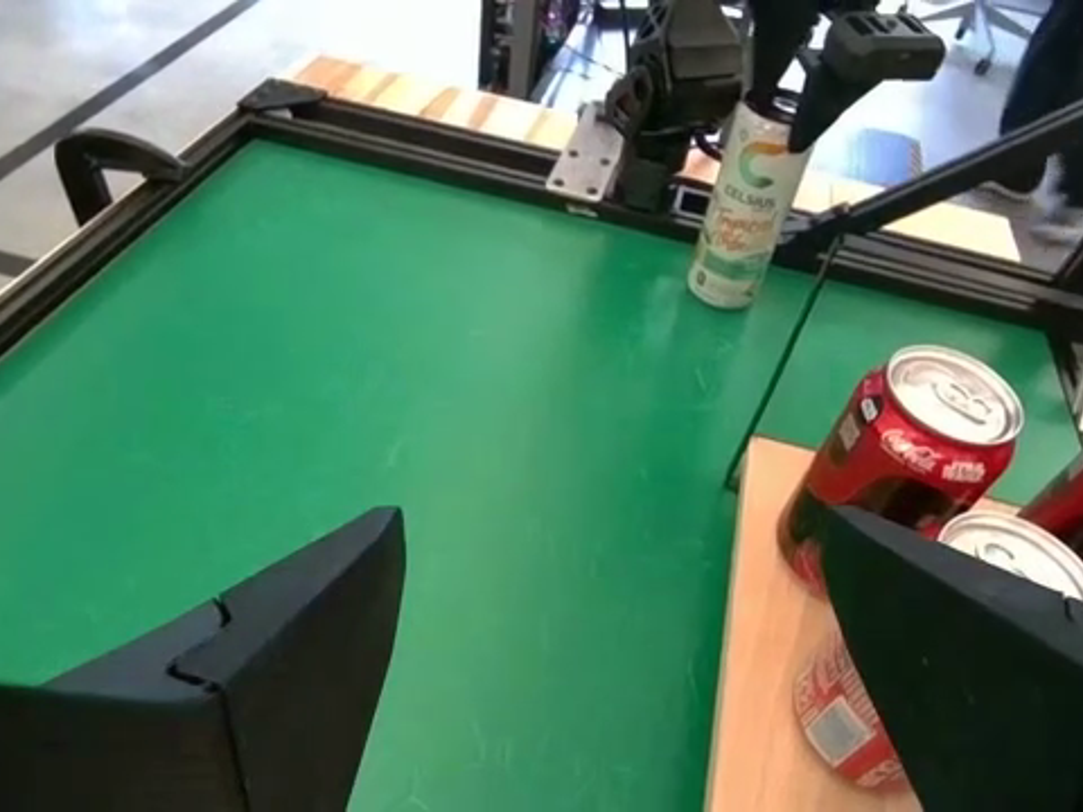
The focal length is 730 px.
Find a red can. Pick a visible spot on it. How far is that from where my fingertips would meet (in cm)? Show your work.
Where the fingertips would meet: at (615, 541), depth ~ 11.0 cm
Red can: at (910, 461), depth ~ 28.7 cm
Forward = object depth - fingertip depth = 28.7 - 11.0 = 17.7 cm
Right of the fingertips ~ 13.3 cm
Down from the fingertips ~ 0.0 cm
Distance = sqrt(forward**2 + right**2 + down**2) = sqrt(17.7**2 + 13.3**2 + 0.0**2) = 22.1 cm
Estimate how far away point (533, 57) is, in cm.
203.9
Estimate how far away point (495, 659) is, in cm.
36.9
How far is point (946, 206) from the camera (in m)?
0.746
